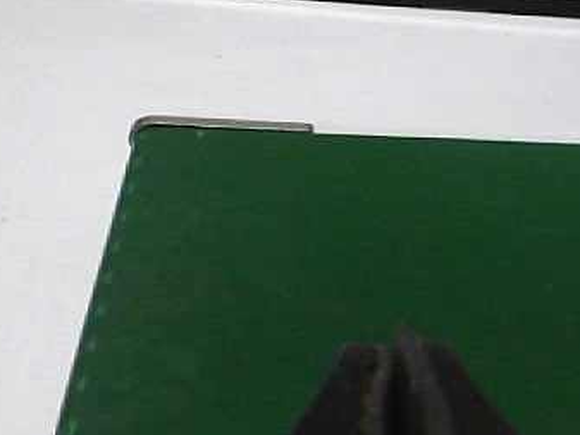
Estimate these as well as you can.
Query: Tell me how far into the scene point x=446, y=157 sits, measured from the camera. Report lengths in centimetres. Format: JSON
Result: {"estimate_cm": 36.8}
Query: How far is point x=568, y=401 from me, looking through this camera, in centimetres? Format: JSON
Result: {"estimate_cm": 29.1}
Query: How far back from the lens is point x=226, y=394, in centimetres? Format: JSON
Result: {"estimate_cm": 29.7}
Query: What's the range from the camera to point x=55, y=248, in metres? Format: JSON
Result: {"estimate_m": 0.423}
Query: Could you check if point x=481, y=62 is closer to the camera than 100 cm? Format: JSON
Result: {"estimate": true}
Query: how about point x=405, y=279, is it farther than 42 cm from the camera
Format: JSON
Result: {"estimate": false}
